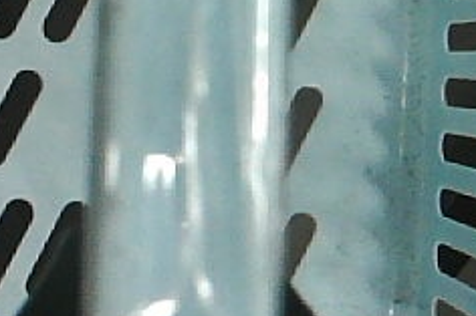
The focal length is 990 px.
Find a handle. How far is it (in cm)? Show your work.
Pixel: (184, 256)
Edge pixels: (99, 81), (282, 86)
Size in the image = √((282 - 99)² + (86 - 81)²) = 183 px
Actual size ≈ 1.4 cm
Distance from the camera = focal length · actual size / size in the image = 990 · 1.4 / 183 = 7.6 cm
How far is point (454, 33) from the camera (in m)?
0.301
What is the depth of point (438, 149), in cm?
29.8
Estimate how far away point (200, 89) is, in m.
0.076
